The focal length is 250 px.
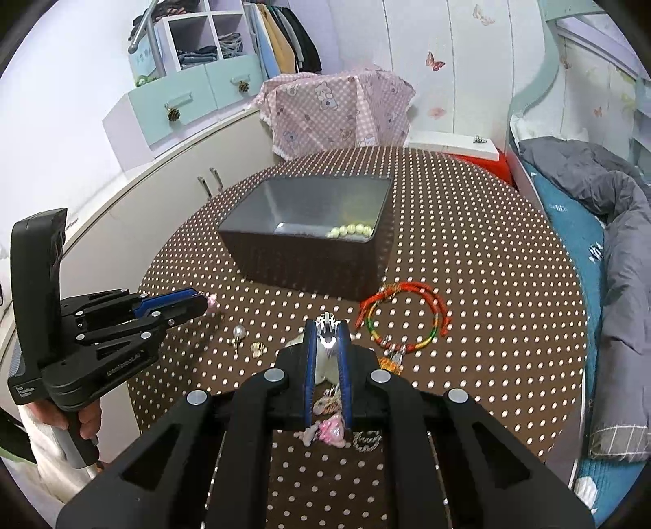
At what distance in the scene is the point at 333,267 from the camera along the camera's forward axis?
187 mm

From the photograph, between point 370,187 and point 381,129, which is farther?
point 381,129

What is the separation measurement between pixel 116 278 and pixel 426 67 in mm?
1827

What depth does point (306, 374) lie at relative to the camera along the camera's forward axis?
0.079 m

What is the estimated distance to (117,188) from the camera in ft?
1.890

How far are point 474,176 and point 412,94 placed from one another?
1250 mm

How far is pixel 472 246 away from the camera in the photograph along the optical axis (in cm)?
22.5

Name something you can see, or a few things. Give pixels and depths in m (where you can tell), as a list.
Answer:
- pearl earring (239, 333): 0.202 m
- small pale trinket (328, 332): 0.130 m
- red braided bracelet (403, 315)
- bed (598, 238)
- pink charm (212, 301): 0.196 m

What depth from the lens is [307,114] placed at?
95.4 centimetres

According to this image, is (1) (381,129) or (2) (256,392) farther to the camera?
(1) (381,129)

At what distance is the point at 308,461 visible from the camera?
125mm

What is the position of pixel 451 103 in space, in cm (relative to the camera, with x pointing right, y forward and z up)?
(79.0, 118.1, 100.7)

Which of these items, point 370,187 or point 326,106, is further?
point 326,106

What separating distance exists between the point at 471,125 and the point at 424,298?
1619mm

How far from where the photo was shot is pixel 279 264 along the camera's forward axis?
0.685 feet

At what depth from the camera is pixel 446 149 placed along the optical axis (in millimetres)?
1177

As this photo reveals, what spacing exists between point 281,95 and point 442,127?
1.046m

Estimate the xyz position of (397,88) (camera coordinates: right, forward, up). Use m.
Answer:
(0.390, 1.058, 0.942)
